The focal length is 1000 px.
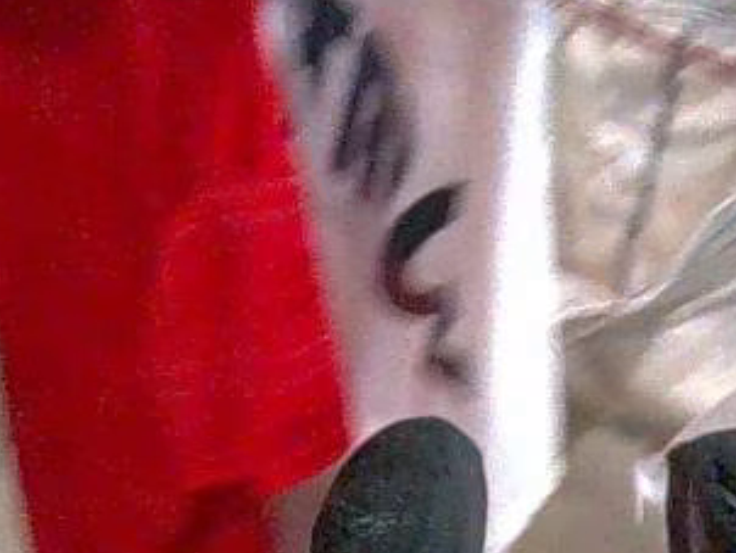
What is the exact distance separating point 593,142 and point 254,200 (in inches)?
11.48

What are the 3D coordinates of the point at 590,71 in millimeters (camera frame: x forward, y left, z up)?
(669, -150, 136)

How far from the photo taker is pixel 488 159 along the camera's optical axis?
0.52 metres

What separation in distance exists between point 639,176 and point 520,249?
21.4 cm

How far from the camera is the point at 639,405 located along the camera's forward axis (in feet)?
2.06

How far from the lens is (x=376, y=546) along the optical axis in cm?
7.1

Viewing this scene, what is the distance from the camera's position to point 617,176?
688 millimetres

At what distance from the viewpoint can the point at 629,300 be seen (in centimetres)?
56.1

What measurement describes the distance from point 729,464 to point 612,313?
500 mm

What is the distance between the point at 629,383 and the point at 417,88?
0.22m

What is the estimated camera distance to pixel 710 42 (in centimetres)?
60.1

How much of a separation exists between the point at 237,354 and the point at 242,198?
0.08 metres

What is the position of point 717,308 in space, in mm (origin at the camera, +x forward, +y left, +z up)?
(575, -209, -18)

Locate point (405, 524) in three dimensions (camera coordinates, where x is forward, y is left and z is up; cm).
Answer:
(7.4, -0.3, -1.9)

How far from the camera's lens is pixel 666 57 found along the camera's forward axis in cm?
63.3

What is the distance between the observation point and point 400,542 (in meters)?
0.07

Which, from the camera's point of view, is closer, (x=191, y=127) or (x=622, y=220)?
(x=191, y=127)

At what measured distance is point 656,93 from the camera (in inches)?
25.52

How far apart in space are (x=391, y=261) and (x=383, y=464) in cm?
51.5
